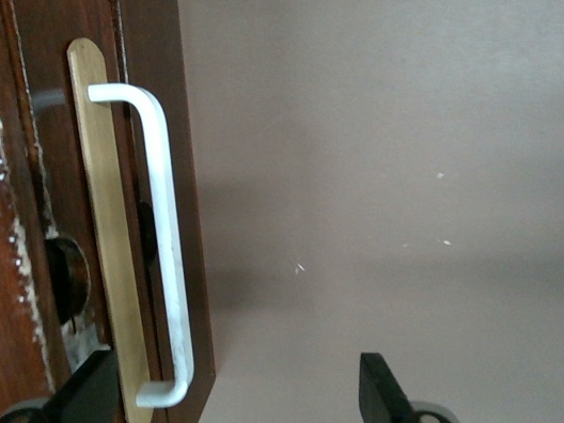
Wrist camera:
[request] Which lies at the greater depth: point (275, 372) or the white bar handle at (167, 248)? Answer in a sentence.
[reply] From the camera's viewpoint, the farther of point (275, 372) and the white bar handle at (167, 248) is point (275, 372).
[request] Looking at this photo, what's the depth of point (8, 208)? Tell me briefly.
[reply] Looking through the camera, point (8, 208) is about 13.9cm away.
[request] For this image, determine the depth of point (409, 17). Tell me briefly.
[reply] The depth of point (409, 17) is 30.9cm.
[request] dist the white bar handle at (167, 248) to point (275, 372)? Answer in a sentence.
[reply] Going straight from the white bar handle at (167, 248) to point (275, 372) covers 23.8cm.
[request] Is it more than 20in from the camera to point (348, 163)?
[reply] No
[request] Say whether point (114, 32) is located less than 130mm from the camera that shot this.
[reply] No
